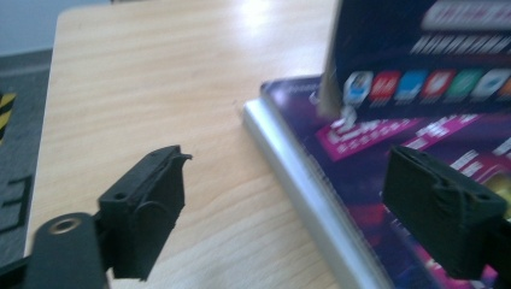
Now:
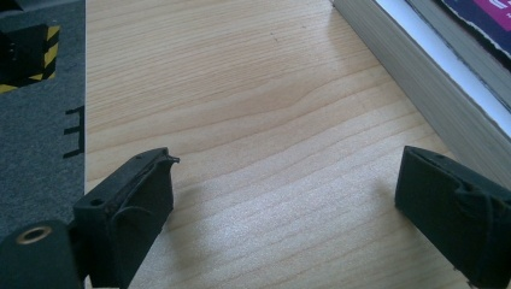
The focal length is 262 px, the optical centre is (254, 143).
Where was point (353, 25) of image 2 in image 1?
[254, 141]
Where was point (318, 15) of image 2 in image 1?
[231, 130]
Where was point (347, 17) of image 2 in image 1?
[251, 134]
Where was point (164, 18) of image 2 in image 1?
[109, 131]
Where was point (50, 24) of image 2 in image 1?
[5, 92]
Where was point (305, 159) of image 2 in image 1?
[208, 253]
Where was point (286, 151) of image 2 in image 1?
[194, 247]
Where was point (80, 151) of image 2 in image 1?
[18, 224]
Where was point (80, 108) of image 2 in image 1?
[26, 178]
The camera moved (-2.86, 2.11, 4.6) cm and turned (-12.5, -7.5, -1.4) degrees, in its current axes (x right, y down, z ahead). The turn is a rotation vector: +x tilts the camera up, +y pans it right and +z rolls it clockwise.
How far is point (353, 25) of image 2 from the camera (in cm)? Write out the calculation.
Same point in image 1: (254, 141)
Lens distortion: small
With the camera's turn undone = (254, 141) rotated by (12.5, 7.5, 1.4) degrees = (290, 83)
Parallax in x = 290 - 353 = -63 px
Pixels from centre = 290 - 254 = 36 px
Depth = (focal length × move right - pixels from centre × move ahead) / parallax = (262 × (-2.86) - 36 × 4.6) / (-63) = (-749.32 - 165.6) / (-63) = -914.92 / (-63) = 14.5 cm
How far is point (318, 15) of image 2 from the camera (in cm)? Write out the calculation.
Same point in image 1: (231, 130)
Lens distortion: small
With the camera's turn undone = (231, 130) rotated by (12.5, 7.5, 1.4) degrees = (266, 71)
Parallax in y = 71 - 15 = 56 px
Pixels from centre = 71 - 143 = -72 px
Depth = (focal length × move down - pixels from centre × move ahead) / parallax = (262 × 2.11 - (-72) × 4.6) / 56 = (552.82 - (-331.2)) / 56 = 884.02 / 56 = 15.8 cm
